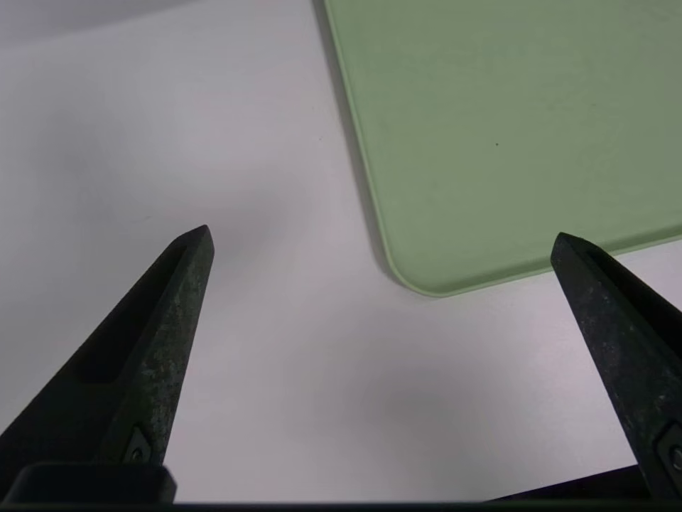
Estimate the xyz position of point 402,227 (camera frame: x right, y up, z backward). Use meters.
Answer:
(0.040, 0.018, -0.298)

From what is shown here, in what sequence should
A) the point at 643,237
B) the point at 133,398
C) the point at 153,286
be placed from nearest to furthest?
the point at 133,398
the point at 153,286
the point at 643,237

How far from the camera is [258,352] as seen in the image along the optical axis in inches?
11.89

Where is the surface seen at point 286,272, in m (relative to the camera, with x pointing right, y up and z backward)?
(-0.035, -0.011, -0.301)

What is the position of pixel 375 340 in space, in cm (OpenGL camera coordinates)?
(2.3, -5.5, -30.1)

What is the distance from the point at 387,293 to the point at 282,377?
8.9 centimetres

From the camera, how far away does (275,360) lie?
302 mm

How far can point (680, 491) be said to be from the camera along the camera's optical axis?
7.3cm

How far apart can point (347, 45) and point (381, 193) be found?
0.099m

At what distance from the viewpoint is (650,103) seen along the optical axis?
0.295 metres

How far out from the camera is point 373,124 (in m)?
0.298

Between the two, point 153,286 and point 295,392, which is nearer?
point 153,286

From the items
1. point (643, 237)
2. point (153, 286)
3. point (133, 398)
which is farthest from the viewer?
point (643, 237)

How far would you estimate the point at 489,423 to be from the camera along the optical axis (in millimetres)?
300

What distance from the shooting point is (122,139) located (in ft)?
0.994

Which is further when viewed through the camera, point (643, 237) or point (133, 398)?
point (643, 237)

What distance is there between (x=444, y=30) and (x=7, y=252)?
12.76 inches

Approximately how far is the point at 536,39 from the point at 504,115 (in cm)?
5.4

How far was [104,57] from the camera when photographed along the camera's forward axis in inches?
11.93

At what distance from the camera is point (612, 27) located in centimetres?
29.5

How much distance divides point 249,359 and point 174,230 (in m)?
0.098

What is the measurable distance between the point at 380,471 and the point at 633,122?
282 mm

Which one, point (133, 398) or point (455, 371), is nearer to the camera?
point (133, 398)
